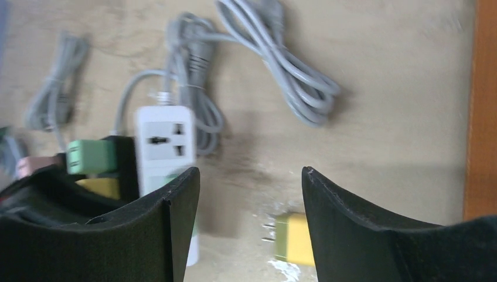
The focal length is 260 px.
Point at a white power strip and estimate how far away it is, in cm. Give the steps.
Position in the image: (164, 123)
Edges: (136, 151), (196, 149)
Apparent size = √((196 - 136)² + (151 - 149)²) = 60 px
Real size ≈ 5.2 cm
Depth = focal length × real size / apparent size = 260 × 5.2 / 60 = 22.5 cm
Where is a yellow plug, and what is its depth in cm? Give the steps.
Position in the image: (292, 239)
Edges: (282, 214), (290, 262)
Apparent size = √((290 - 282)² + (262 - 214)²) = 49 px
Real size ≈ 4.2 cm
Depth = focal length × real size / apparent size = 260 × 4.2 / 49 = 22.3 cm
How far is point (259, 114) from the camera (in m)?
0.282
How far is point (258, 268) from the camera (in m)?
0.268
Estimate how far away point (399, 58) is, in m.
0.224
